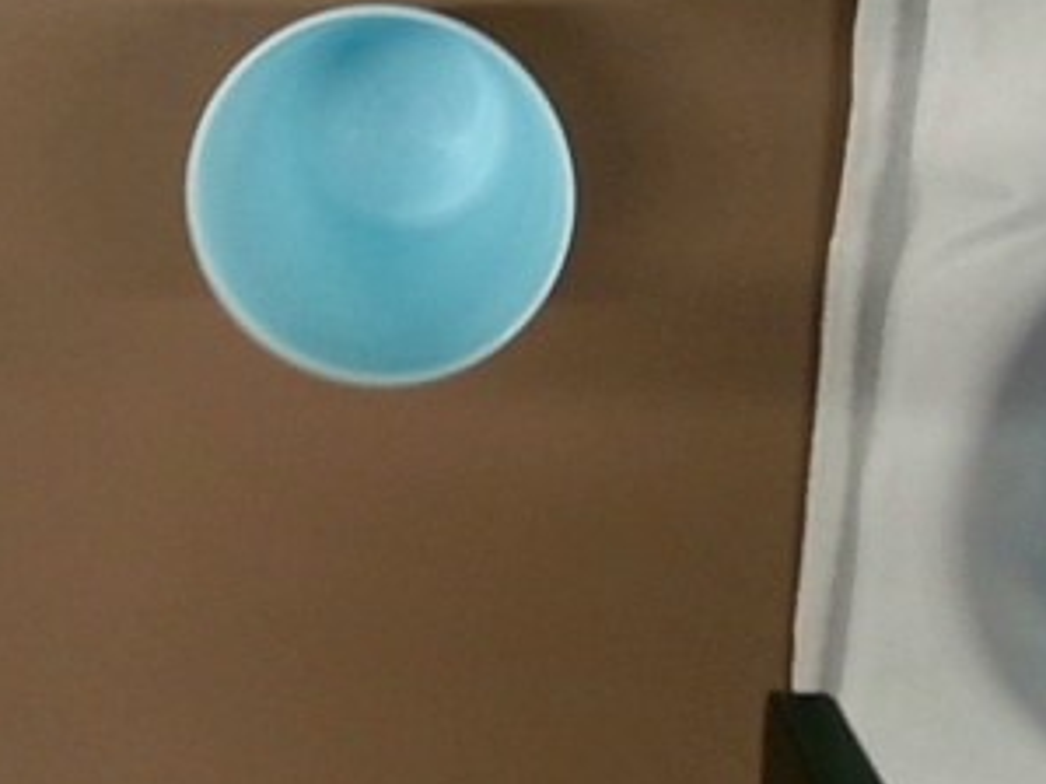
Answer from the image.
Would you mind estimating how wide the small light-blue blue cup is (mm)? Just the number.
83
What's the camera depth reading for the small light-blue blue cup (mm)? Just the number.
346
